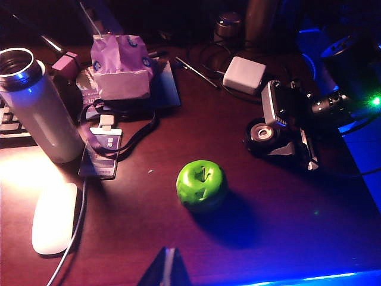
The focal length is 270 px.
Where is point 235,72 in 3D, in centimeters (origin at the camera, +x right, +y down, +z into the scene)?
(8.8, -15.7, 59.6)

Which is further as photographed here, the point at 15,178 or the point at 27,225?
the point at 15,178

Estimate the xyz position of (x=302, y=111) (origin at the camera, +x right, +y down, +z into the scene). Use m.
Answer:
(0.173, -0.052, 0.439)

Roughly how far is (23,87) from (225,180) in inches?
11.74

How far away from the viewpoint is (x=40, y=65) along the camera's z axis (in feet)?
1.189

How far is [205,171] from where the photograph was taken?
41.2cm

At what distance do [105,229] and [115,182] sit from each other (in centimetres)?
8.2

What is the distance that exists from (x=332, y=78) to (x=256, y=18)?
0.305 m

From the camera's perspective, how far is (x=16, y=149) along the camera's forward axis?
0.502 metres

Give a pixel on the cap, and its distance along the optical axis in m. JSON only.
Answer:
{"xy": [262, 134], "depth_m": 0.487}

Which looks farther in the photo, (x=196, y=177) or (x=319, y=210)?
(x=319, y=210)

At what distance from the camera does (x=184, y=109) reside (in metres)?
0.571

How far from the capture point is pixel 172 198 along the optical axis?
456 mm

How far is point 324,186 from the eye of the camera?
477mm

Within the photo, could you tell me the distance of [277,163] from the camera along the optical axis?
1.643 ft

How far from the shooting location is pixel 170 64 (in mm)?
649

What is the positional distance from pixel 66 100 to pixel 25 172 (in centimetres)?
15.3
